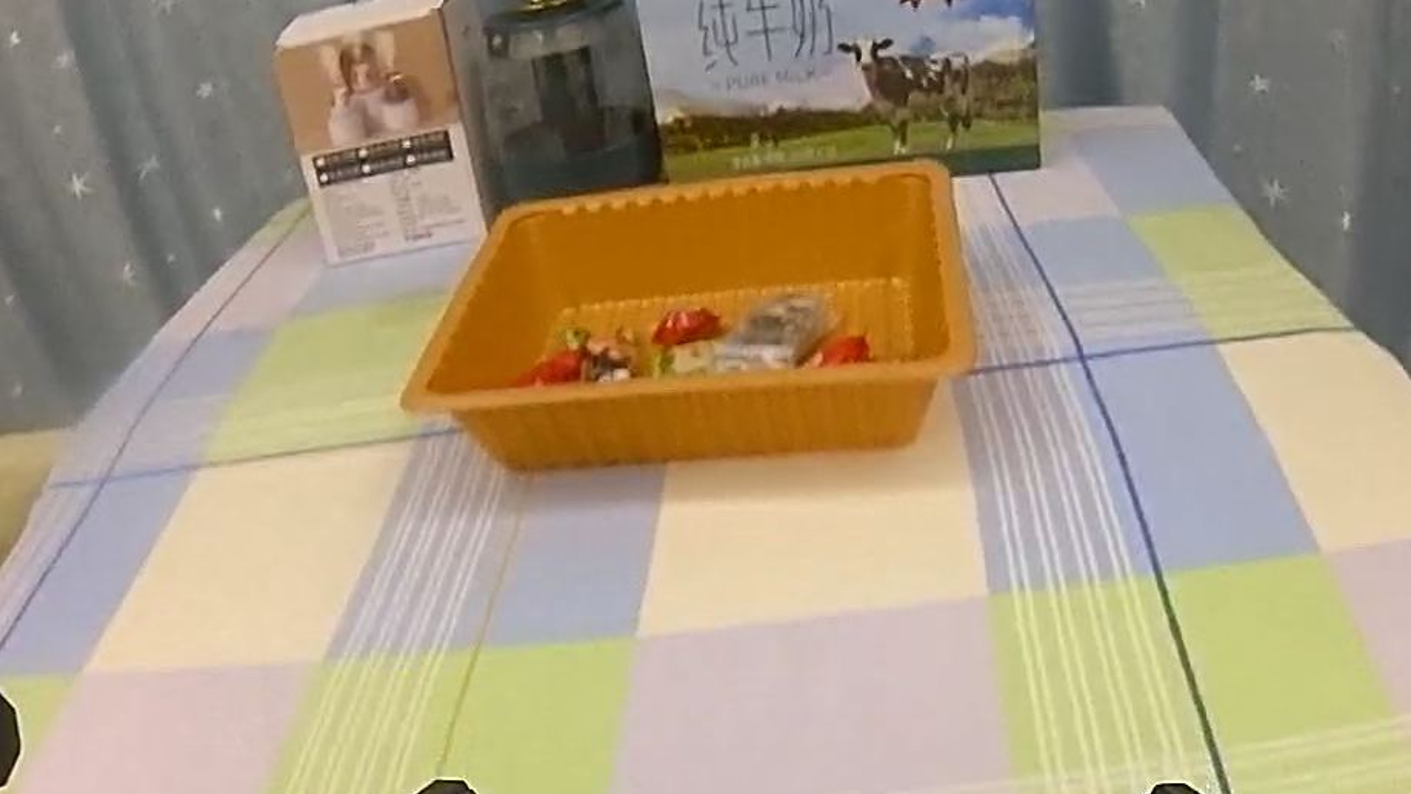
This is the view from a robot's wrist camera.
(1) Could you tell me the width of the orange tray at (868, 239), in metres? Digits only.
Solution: 0.272
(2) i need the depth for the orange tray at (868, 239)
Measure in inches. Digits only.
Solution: 26.1
